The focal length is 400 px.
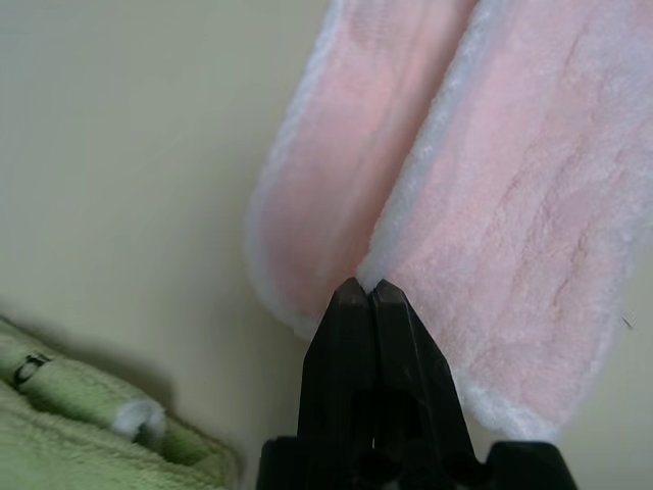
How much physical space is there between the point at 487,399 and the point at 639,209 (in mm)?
78

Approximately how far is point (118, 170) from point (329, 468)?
0.575ft

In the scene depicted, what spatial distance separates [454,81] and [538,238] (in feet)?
0.19

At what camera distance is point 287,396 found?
16.3 cm

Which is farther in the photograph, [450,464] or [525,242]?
[525,242]

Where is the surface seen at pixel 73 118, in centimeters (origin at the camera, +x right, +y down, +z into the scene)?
(-12.3, -6.5, 19.2)

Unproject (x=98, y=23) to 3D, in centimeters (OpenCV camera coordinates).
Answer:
(-11.3, -11.3, 19.5)

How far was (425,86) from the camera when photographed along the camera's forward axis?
0.15m

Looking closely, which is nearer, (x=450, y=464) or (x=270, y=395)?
(x=450, y=464)

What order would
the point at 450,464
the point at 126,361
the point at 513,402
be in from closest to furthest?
the point at 450,464
the point at 513,402
the point at 126,361

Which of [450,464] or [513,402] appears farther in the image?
[513,402]

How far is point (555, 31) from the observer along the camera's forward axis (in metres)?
0.13

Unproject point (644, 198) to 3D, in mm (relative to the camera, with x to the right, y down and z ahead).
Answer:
(101, -17, 127)

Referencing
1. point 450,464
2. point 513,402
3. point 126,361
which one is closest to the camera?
point 450,464

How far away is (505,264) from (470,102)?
0.181ft

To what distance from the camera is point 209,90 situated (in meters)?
0.18

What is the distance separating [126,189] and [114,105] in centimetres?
4.2

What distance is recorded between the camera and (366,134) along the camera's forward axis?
0.535ft

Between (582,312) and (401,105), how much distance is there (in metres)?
0.10

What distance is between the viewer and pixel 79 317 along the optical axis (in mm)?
182

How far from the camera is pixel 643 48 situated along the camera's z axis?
5.35 inches

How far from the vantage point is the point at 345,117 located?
6.49 inches

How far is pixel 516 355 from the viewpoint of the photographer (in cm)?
13.0
